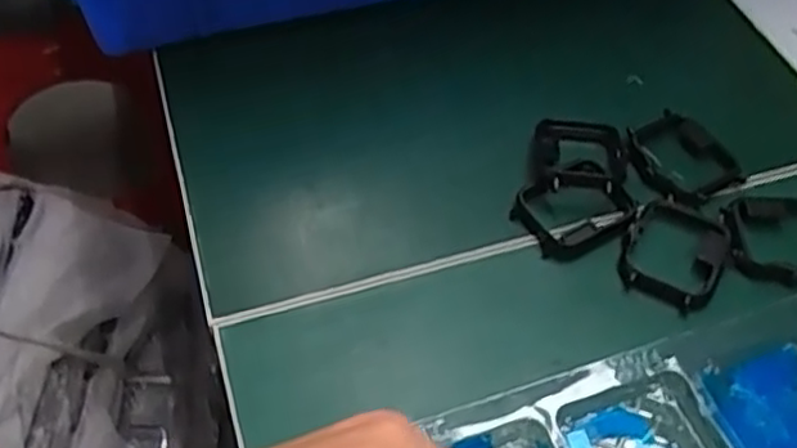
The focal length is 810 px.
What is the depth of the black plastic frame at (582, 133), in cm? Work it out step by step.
Opposite edges: (529, 152), (624, 151)
Physical size ≈ 4.1 cm
Apparent size = √((624 − 529)² + (152 − 151)²) = 95 px
Distance = focal length × physical size ÷ apparent size = 810 × 4.1 ÷ 95 = 35.0 cm
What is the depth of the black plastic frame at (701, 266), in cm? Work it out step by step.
Opposite edges: (622, 237), (718, 282)
Physical size ≈ 4.2 cm
Apparent size = √((718 − 622)² + (282 − 237)²) = 106 px
Distance = focal length × physical size ÷ apparent size = 810 × 4.2 ÷ 106 = 32.1 cm
